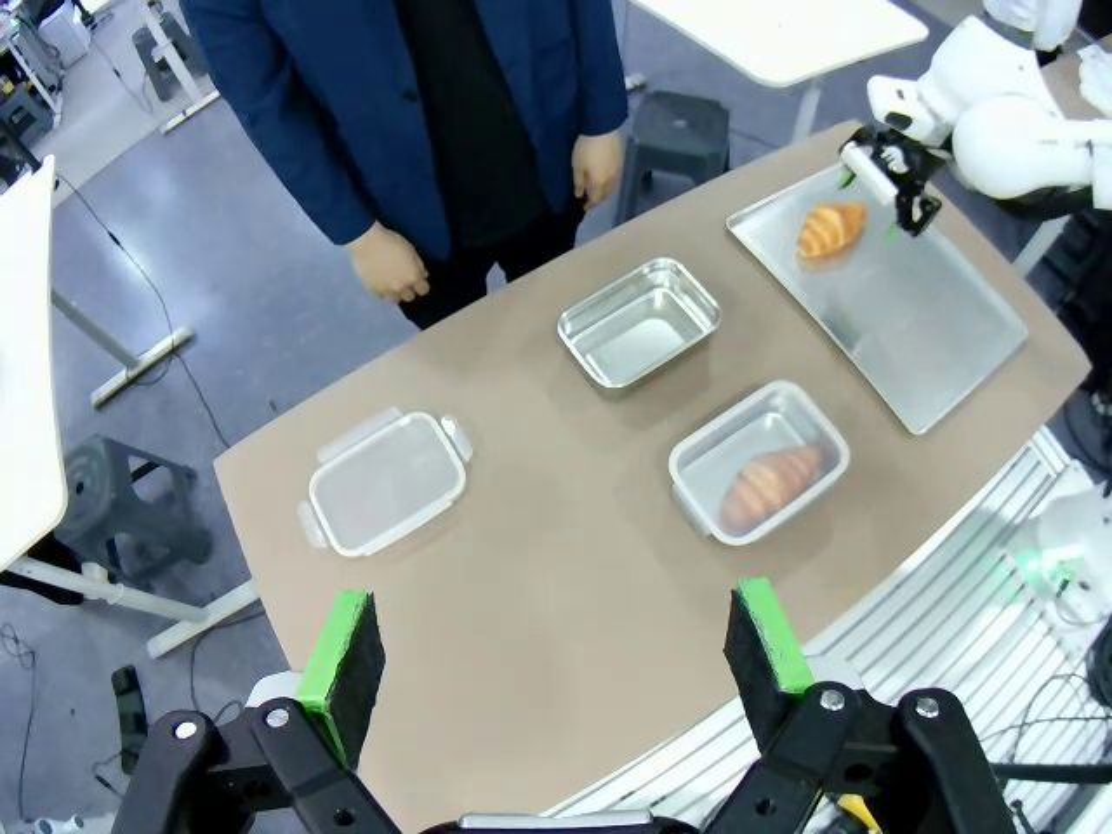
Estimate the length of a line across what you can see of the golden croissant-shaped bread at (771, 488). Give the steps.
Actual size ≈ 6.5 cm
Edges: (751, 459), (784, 506)
Apparent size = √((784 − 751)² + (506 − 459)²) = 57 px
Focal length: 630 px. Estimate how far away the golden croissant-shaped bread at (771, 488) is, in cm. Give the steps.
Distance = focal length × actual size ÷ apparent size = 630 × 6.5 ÷ 57 = 71.8 cm
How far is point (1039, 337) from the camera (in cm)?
76.0
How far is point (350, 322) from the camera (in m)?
1.941
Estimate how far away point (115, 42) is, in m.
3.366
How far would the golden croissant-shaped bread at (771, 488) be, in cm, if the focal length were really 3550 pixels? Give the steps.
Distance = focal length × actual size ÷ apparent size = 3550 × 6.5 ÷ 57 = 404.8 cm
